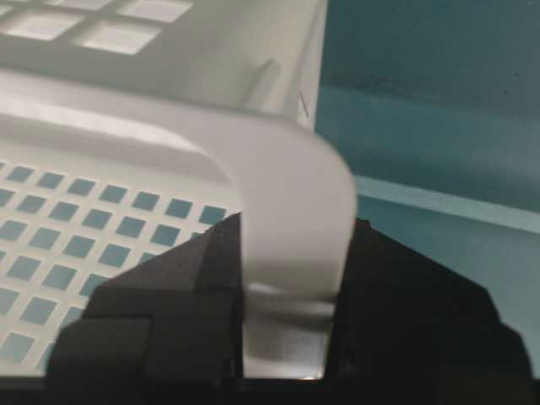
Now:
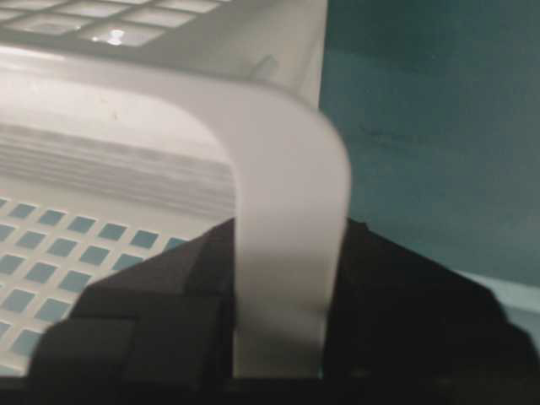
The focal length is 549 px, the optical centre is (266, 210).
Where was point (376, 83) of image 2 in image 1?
[398, 37]
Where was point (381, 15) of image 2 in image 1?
out of view
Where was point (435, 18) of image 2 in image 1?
out of view
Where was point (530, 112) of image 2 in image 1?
[508, 61]
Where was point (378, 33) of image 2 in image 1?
out of view
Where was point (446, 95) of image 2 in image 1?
[449, 47]
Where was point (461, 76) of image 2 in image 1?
[460, 33]
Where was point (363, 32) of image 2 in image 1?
out of view
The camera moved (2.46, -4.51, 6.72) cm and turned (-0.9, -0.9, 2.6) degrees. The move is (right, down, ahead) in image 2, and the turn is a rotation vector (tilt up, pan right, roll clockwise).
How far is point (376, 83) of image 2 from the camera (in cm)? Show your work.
Same point in image 1: (398, 37)
Lens distortion: small
Corrected for the turn = (398, 37) rotated by (0.9, 0.9, -2.6) degrees = (400, 21)
Disparity in y = 21 - 83 = -62 px
Pixels from centre = 21 - 210 = -189 px
Depth = (focal length × move down - pixels from centre × move ahead) / disparity = (549 × (-4.51) - (-189) × 6.72) / (-62) = (-2475.99 - (-1270.08)) / (-62) = -1205.91 / (-62) = 19.5 cm
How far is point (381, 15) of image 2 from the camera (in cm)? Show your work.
Same point in image 1: out of view, so can't triangulate
Depth ≈ 18.0 cm
